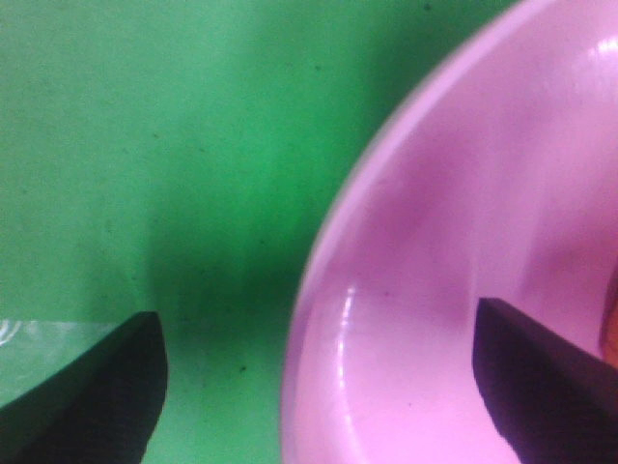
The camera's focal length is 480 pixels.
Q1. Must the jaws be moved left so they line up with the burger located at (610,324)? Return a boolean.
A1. False

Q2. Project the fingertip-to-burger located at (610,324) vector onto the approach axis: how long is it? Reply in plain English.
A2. Moving straight along its axis, the tool tip reaches the level of the burger located at (610,324) after 1.6 centimeters.

